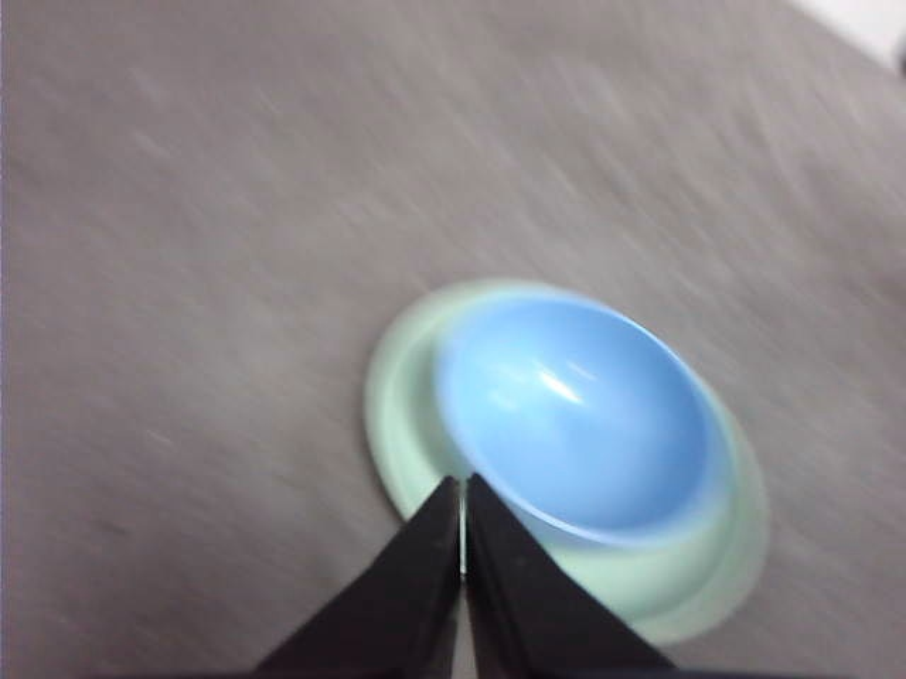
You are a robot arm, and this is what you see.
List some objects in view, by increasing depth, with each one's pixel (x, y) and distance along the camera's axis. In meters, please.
light green plate: [680, 590]; 0.314 m
blue bowl: [576, 415]; 0.355 m

